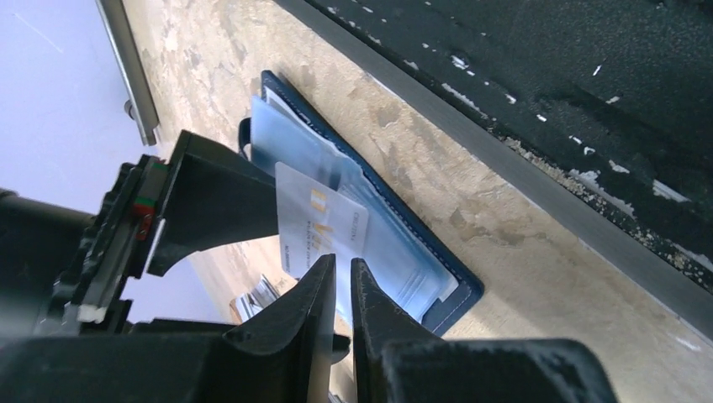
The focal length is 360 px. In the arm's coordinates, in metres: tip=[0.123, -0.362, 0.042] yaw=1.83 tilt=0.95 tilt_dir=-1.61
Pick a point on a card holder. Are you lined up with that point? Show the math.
Card holder: pixel (441, 315)
Where the gripper would land if lowered straight down: (383, 243)
Error right in the picture ≈ 0.033 m
Error up in the picture ≈ -0.021 m
Picture right, in the arm's axes = (cos(yaw), sin(yaw)) = (cos(1.83), sin(1.83)) = (-0.256, 0.967)
Picture up, in the arm's axes = (-sin(yaw), cos(yaw)) = (-0.967, -0.256)
Move = error right × picture right + error up × picture up = 0.033 × (-0.256, 0.967) + (-0.021) × (-0.967, -0.256) = (0.012, 0.037) m
Target = tip + move = (0.123, -0.362) + (0.012, 0.037) = (0.135, -0.325) m
Distance to move = √(0.012² + 0.037²) = 0.039 m
Lined up (within 0.02 m)? 0.039 ≥ 0.02, so no
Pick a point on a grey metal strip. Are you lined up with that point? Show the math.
Grey metal strip: pixel (672, 289)
Where the gripper would land if lowered straight down: (383, 243)
Error right in the picture ≈ 0.089 m
Error up in the picture ≈ 0.039 m (measured in the arm's xy plane; from this camera angle, the point appears below the landing spot)
Picture right, in the arm's axes = (cos(yaw), sin(yaw)) = (cos(1.83), sin(1.83)) = (-0.256, 0.967)
Picture up, in the arm's axes = (-sin(yaw), cos(yaw)) = (-0.967, -0.256)
Move = error right × picture right + error up × picture up = 0.089 × (-0.256, 0.967) + 0.039 × (-0.967, -0.256) = (-0.060, 0.076) m
Target = tip + move = (0.123, -0.362) + (-0.060, 0.076) = (0.063, -0.286) m
Distance to move = √((-0.060)² + 0.076²) = 0.097 m
Lined up (within 0.02 m)? 0.097 ≥ 0.02, so no
